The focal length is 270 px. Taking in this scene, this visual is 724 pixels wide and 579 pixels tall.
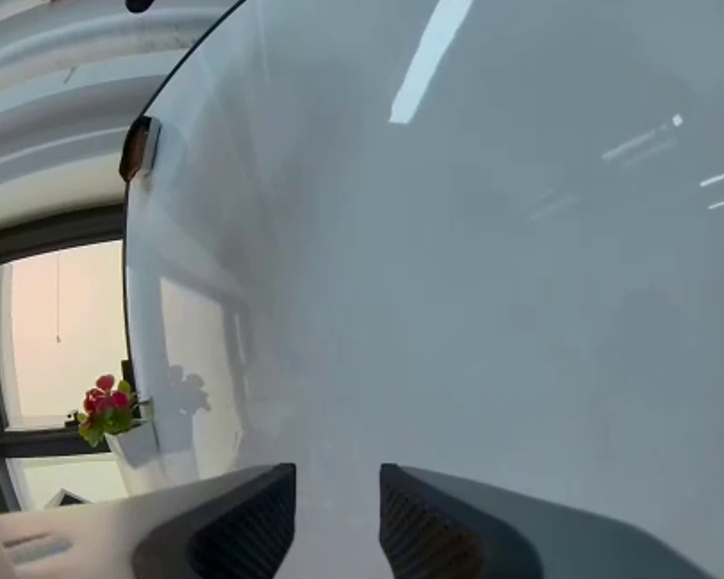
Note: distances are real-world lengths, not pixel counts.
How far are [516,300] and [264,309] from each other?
0.647 ft

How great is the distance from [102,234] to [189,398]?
97.1cm

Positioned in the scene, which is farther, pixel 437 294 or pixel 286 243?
pixel 286 243

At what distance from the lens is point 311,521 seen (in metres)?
0.195

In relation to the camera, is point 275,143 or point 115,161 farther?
point 115,161

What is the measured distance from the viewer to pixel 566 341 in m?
0.134

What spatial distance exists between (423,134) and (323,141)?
85mm

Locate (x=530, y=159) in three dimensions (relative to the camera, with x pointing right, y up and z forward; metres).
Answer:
(0.104, 0.083, 0.150)

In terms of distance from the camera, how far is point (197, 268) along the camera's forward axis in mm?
292

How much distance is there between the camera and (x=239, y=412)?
0.243 meters

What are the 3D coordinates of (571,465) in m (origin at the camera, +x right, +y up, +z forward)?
(0.131, -0.101, 0.121)

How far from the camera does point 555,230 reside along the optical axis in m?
0.142

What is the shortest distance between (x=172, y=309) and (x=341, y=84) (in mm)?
338

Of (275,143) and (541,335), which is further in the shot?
(275,143)

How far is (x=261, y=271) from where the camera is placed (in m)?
0.238

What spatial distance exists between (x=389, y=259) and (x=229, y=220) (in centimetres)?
18.6

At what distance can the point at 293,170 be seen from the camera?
230 millimetres

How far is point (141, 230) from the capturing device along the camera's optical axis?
0.402 m

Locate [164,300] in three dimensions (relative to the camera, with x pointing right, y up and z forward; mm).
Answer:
(-284, -8, 333)

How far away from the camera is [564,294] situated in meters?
0.137

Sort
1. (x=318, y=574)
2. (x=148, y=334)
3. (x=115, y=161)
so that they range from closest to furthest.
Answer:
(x=318, y=574) < (x=148, y=334) < (x=115, y=161)

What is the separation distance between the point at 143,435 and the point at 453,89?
0.591 meters

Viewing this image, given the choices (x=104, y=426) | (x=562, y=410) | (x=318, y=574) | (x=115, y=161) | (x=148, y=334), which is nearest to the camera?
(x=562, y=410)
